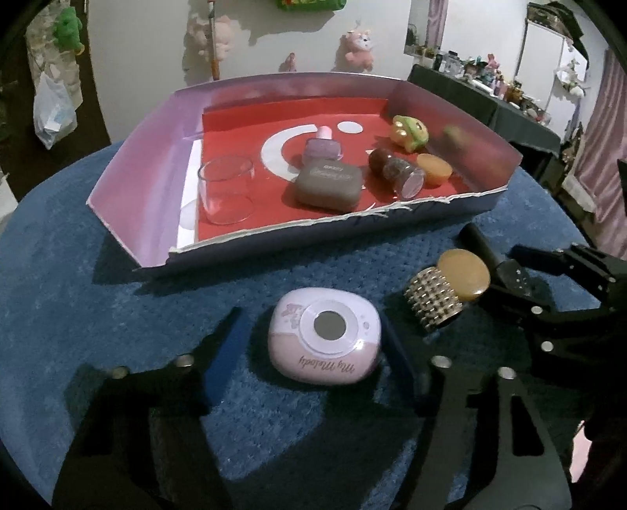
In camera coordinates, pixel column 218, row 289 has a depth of 5.2in.
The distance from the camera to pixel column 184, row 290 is 5.1in.
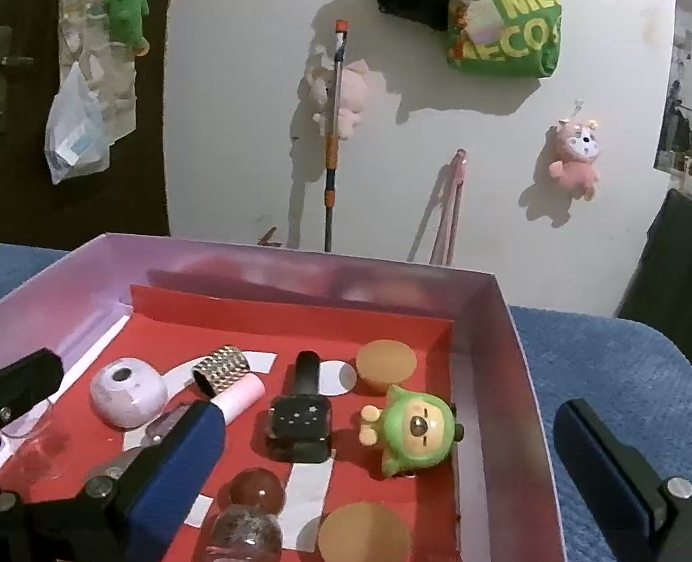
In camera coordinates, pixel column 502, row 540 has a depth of 5.3in.
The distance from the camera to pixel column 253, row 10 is 42.0in.
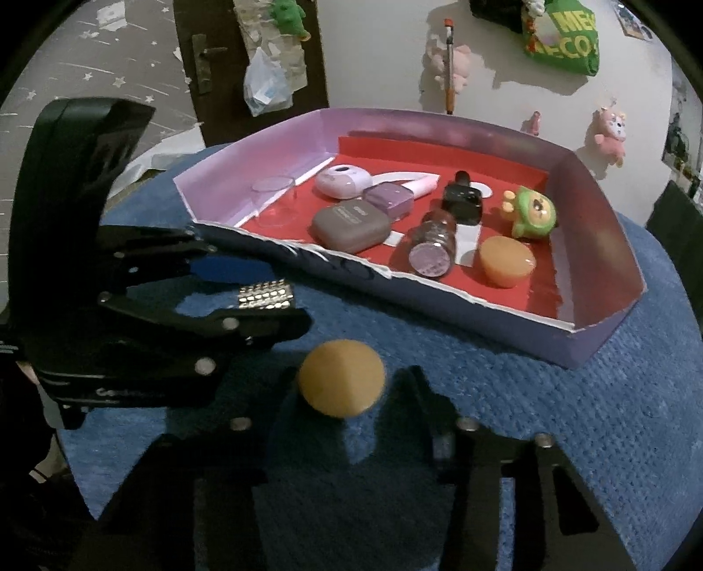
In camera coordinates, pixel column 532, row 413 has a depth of 4.0in.
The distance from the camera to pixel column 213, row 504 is 1.8in.
